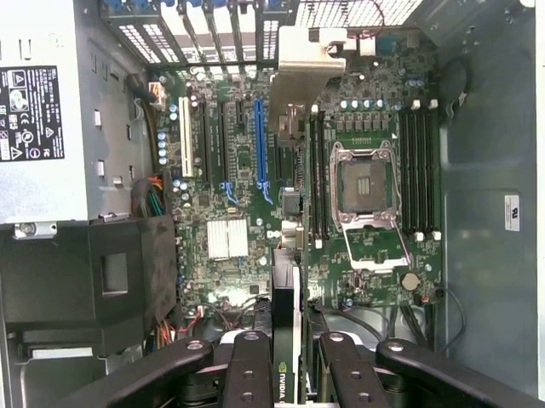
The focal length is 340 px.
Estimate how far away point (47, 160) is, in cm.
23.1
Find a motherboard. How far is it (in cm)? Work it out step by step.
Pixel: (371, 127)
Edge pixels: (169, 178), (437, 167)
Size in pixels = sqrt((437 - 169)^2 + (178 - 167)^2) = 268 px
Actual size: about 30.6 cm
Depth = focal length * actual size / size in pixels = 340 * 30.6 / 268 = 38.8 cm
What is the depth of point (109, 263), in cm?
24.7
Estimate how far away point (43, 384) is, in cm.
25.1
